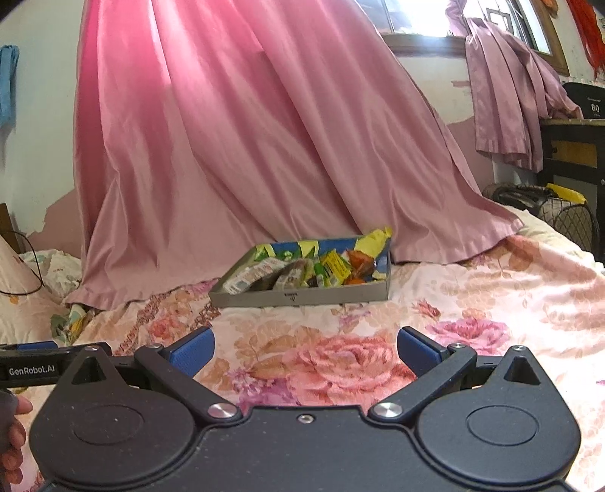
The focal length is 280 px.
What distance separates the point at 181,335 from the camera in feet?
1.596

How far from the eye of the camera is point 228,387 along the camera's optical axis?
0.347 meters

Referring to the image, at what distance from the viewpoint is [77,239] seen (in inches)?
35.37

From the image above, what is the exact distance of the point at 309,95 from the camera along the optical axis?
0.580 m

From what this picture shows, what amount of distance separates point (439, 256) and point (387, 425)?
0.540 metres

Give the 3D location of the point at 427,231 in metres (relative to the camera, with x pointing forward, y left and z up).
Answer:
(0.587, -0.270, 0.068)

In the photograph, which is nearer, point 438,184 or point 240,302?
point 240,302

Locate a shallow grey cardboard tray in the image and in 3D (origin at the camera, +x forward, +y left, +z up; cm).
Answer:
[302, 297], at (49.5, 0.6, -6.3)

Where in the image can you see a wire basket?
(567, 219)

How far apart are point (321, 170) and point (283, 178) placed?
0.106 metres

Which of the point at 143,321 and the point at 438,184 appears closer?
the point at 143,321

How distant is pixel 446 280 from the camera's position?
45.4 cm

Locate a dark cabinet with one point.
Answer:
[574, 151]

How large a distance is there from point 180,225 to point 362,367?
0.668 metres

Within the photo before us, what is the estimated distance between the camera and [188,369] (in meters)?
0.100

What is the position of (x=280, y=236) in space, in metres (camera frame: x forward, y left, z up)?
(0.747, 0.069, 0.065)

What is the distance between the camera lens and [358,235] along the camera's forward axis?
2.239 ft

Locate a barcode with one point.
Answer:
(249, 278)

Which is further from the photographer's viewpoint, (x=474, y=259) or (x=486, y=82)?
(x=486, y=82)

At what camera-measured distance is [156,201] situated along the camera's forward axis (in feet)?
2.410

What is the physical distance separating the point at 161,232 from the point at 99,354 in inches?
30.92
